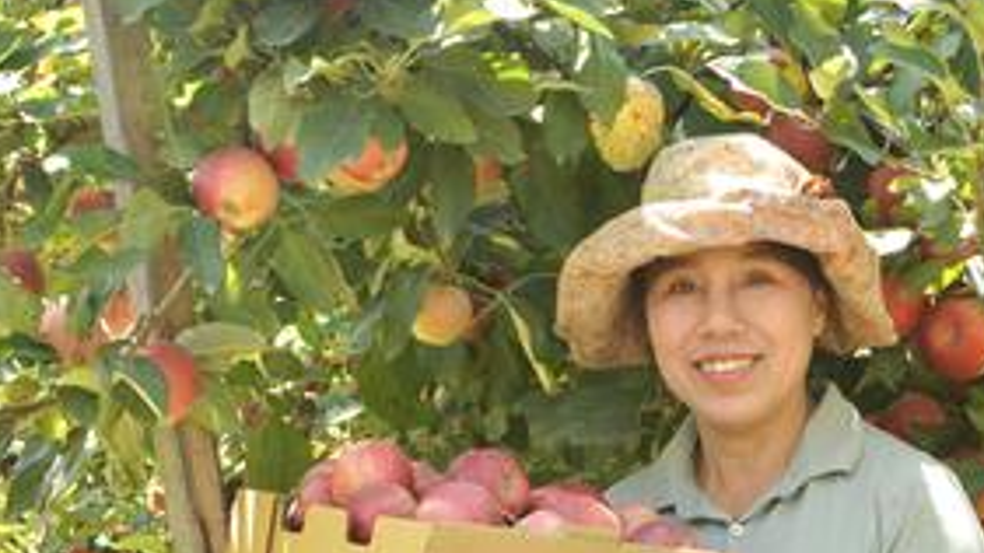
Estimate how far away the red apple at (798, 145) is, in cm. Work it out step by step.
Edges: (770, 112), (834, 164)
Physical size: about 7.9 cm
Apparent size = sqrt((834 - 770)^2 + (164 - 112)^2) = 82 px
Focal length: about 2060 px
Depth = focal length * physical size / apparent size = 2060 * 7.9 / 82 = 198.5 cm
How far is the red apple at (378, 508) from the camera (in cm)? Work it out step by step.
Edges: (347, 536), (416, 496)
Physical size: about 6.2 cm
Apparent size = sqrt((416 - 347)^2 + (536 - 496)^2) = 80 px
Depth = focal length * physical size / apparent size = 2060 * 6.2 / 80 = 159.7 cm
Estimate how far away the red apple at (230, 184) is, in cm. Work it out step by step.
Edges: (191, 189), (281, 189)
Physical size: about 7.3 cm
Apparent size = 281 - 191 = 90 px
Depth = focal length * physical size / apparent size = 2060 * 7.3 / 90 = 167.1 cm
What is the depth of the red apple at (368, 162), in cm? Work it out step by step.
Edges: (339, 193), (403, 141)
Physical size: about 6.8 cm
Apparent size = sqrt((403 - 339)^2 + (193 - 141)^2) = 82 px
Depth = focal length * physical size / apparent size = 2060 * 6.8 / 82 = 170.8 cm
